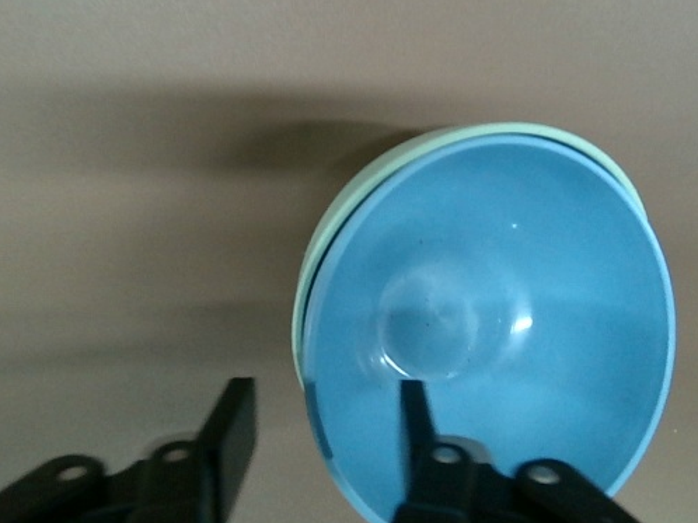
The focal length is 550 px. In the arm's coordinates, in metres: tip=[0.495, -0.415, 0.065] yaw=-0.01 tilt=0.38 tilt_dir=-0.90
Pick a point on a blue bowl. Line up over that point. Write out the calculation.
Blue bowl: pixel (494, 275)
Where the gripper would land: (323, 400)
Gap right in the picture ≈ 0.077 m
Gap up in the picture ≈ 0.012 m
Picture right, in the arm's axes = (cos(yaw), sin(yaw)) = (cos(-0.01), sin(-0.01)) = (1.000, -0.010)
Picture up, in the arm's axes = (-sin(yaw), cos(yaw)) = (0.010, 1.000)
Move = gap right × picture right + gap up × picture up = 0.077 × (1.000, -0.010) + 0.012 × (0.010, 1.000) = (0.077, 0.011) m
New position = tip + move = (0.495, -0.415) + (0.077, 0.011) = (0.572, -0.404) m
Length of the move = √(0.077² + 0.011²) = 0.078 m
Lined up before moving (within 0.02 m)? 0.078 ≥ 0.02, so no
